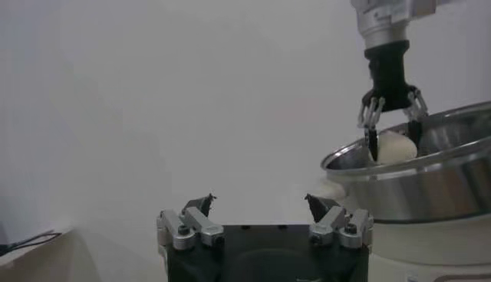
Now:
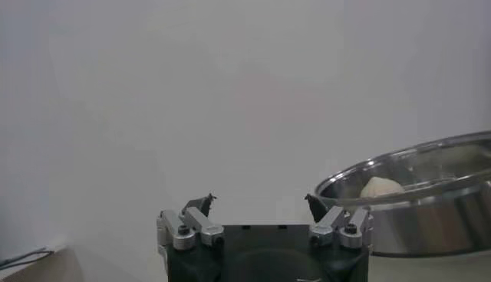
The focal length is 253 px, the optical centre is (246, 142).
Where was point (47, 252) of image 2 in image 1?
[54, 234]
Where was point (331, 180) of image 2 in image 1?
[337, 154]
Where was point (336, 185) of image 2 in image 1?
[342, 159]
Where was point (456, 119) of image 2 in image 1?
[457, 93]
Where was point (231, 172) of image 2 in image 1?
[232, 151]
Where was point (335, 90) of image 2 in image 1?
[336, 65]
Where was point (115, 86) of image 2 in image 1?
[111, 67]
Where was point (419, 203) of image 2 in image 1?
[425, 170]
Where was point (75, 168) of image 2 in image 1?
[76, 151]
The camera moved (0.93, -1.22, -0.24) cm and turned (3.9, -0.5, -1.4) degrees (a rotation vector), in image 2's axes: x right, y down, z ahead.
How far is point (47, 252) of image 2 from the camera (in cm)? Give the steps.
Match in image 1: (54, 234)
Lens distortion: small
Without the rotation = (54, 234) rotated by (-3.9, 0.5, 1.4) degrees = (50, 248)
Parallax in y = 248 - 252 = -4 px, too small to triangulate
Depth by eye ≈ 65.4 cm
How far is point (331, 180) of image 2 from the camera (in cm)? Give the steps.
Match in image 1: (337, 154)
Lens distortion: small
Without the rotation = (337, 154) rotated by (-3.9, 0.5, 1.4) degrees = (340, 174)
Parallax in x = 340 - 331 = 9 px, too small to triangulate
Depth by eye ≈ 47.1 cm
